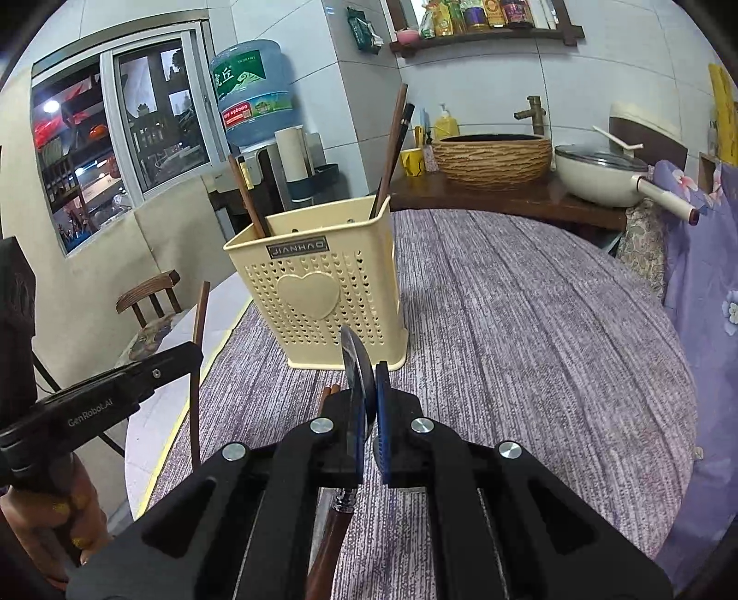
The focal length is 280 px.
At what distance from the camera does the surface at 473,513 appear?
1. 3 cm 2. 4 cm
2. 4 cm
How far from the camera would you say the surface at 255,321 is?
1. 40 cm 2. 65 cm 3. 104 cm
1. 40 cm
I need to know which of the surface at 580,233 and the surface at 271,387 is farther from the camera.
1. the surface at 580,233 2. the surface at 271,387
1. the surface at 580,233
Q: distance between the surface at 595,217 and the surface at 580,233?
1. 7 cm 2. 11 cm
1. 7 cm
Please compute the straight-line distance between the surface at 533,165 and the surface at 473,513.
1. 81 cm 2. 158 cm
1. 81 cm
